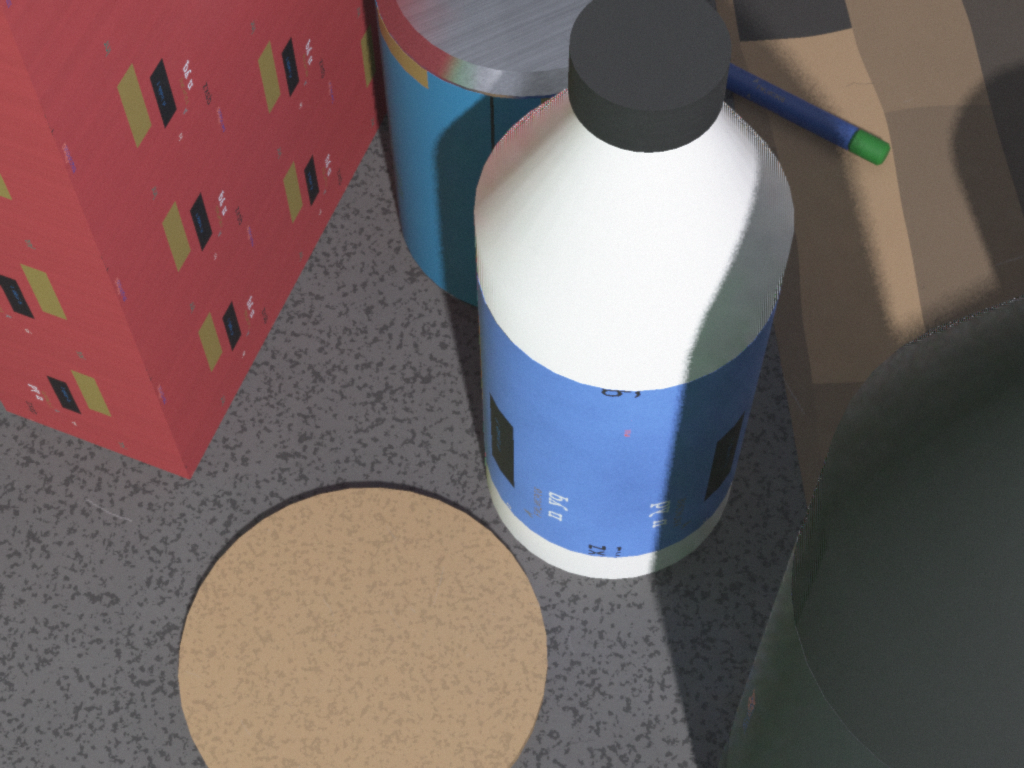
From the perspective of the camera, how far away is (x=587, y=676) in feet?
1.492

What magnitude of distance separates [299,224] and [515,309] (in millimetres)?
148

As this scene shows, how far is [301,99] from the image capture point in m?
0.464

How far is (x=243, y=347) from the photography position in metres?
0.486

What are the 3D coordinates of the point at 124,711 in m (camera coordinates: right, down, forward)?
(-0.100, 0.084, 0.451)

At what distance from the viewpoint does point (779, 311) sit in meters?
0.506

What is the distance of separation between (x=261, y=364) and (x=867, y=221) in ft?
0.600

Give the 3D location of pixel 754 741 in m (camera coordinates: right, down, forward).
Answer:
(0.049, 0.073, 0.358)

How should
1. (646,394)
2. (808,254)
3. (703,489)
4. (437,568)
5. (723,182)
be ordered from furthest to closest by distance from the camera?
(808,254) → (437,568) → (703,489) → (646,394) → (723,182)

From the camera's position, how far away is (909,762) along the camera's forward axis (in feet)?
0.930

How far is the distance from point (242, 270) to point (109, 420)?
53mm

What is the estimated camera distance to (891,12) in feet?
1.827

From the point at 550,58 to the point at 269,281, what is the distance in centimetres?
11.9

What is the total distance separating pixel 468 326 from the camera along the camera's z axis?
1.654 feet

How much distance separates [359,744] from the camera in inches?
17.42

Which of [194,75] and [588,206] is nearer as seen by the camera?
[588,206]

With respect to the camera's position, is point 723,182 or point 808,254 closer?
point 723,182
